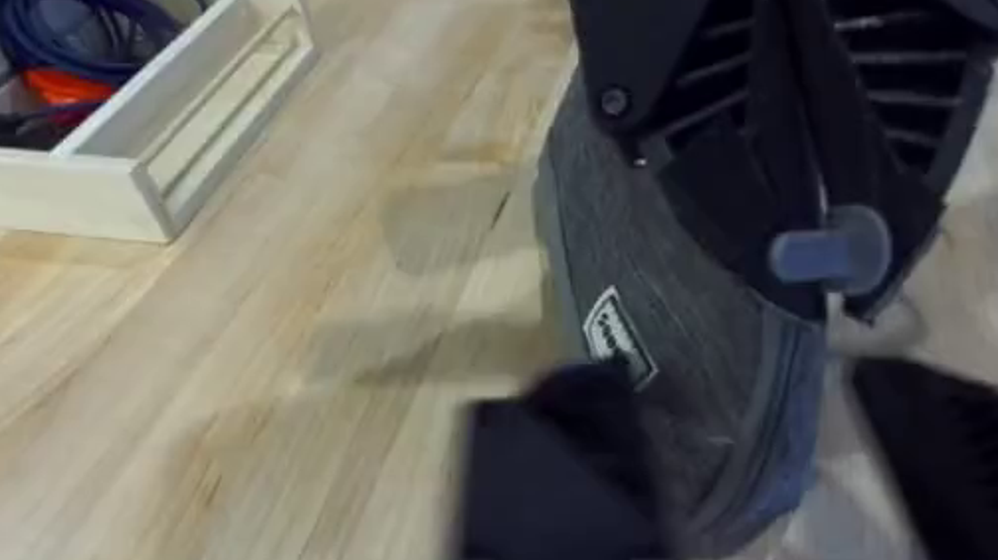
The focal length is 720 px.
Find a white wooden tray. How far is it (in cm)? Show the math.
Pixel: (153, 119)
Endpoints: (9, 227), (308, 27)
Size in pixels = sqrt((308 - 9)^2 + (227 - 27)^2) = 360 px
Actual size: about 19.5 cm
Depth = focal length * actual size / size in pixels = 720 * 19.5 / 360 = 39.0 cm
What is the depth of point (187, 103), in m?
0.38
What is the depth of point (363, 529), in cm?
24.0
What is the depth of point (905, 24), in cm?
14.1
